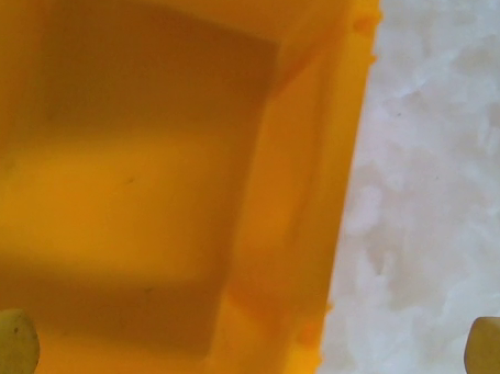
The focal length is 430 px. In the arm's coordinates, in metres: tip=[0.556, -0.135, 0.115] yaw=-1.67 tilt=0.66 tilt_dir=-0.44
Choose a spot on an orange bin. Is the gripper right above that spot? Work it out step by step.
Orange bin: at (135, 83)
Going straight down, the gripper lands at: (197, 293)
Gap right in the picture ≈ -0.030 m
Gap up in the picture ≈ 0.086 m
Picture right, in the arm's axes = (cos(yaw), sin(yaw)) = (cos(-1.67), sin(-1.67)) = (-0.099, -0.995)
Picture up, in the arm's axes = (-sin(yaw), cos(yaw)) = (0.995, -0.099)
Move = gap right * picture right + gap up * picture up = -0.030 * (-0.099, -0.995) + 0.086 * (0.995, -0.099) = (0.089, 0.021) m
Goal = tip + move = (0.556, -0.135) + (0.089, 0.021) = (0.645, -0.114) m
Length of the move = sqrt(0.089^2 + 0.021^2) = 0.091 m
Lined up (within 0.02 m)? 0.091 >= 0.02, so no
